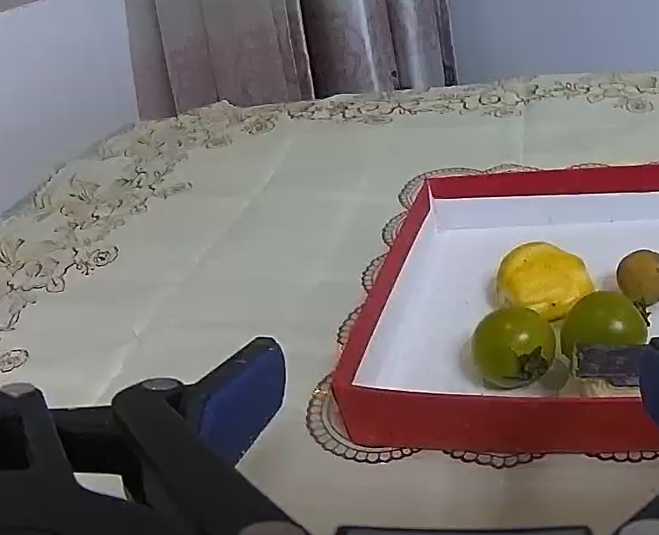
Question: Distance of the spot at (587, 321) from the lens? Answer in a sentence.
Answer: I'd estimate 24.7cm.

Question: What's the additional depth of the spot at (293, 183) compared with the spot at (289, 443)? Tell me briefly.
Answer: 23.8cm, approximately.

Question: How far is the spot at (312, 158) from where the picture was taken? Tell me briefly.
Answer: Roughly 54.8cm from the viewpoint.

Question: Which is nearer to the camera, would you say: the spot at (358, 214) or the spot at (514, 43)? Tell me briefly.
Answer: The spot at (358, 214), I think.

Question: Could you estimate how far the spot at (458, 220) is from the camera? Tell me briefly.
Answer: Looks like 38.9cm.

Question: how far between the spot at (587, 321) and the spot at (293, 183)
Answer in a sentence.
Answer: That's roughly 30.5cm.

